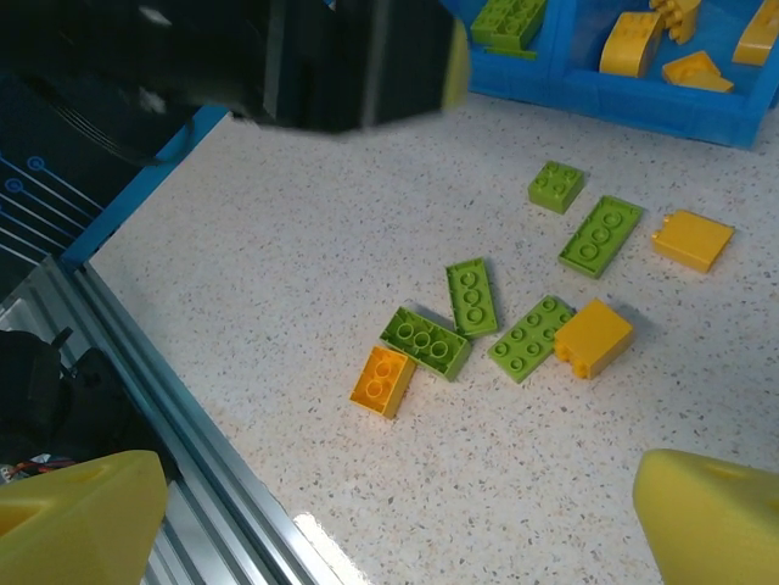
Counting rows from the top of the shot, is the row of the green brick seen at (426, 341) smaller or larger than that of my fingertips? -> The row number is smaller for the green brick seen at (426, 341).
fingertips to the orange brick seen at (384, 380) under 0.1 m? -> No.
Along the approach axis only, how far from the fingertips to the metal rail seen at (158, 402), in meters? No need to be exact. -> 0.30 m forward.
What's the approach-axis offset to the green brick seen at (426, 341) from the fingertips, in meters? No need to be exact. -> 0.25 m along the approach axis.
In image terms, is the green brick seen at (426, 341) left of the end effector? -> No.
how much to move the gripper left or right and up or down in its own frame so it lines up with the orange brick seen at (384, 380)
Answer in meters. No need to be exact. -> The gripper should go 0.01 m to the left and 0.14 m down.
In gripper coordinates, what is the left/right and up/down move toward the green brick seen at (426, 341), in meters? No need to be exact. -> To line the gripper up with the green brick seen at (426, 341) in its own frame, it should move 0.02 m to the right and 0.12 m down.
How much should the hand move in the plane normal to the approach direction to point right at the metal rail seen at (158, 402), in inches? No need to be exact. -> Aligning the claw with the metal rail seen at (158, 402) in the gripper frame takes 9 in to the left and 9 in down.
